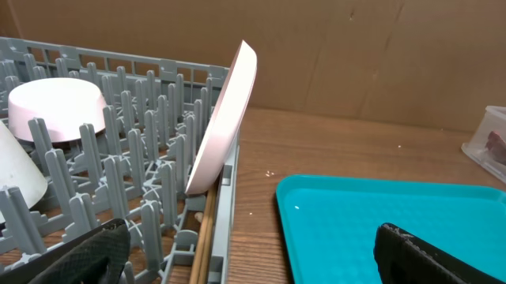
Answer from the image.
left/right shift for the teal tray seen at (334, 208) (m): 0.111 to the right
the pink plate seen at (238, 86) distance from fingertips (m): 0.159
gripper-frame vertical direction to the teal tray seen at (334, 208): down
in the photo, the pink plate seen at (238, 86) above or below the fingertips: above
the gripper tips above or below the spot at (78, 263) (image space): above
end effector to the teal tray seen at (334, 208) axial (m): 0.205
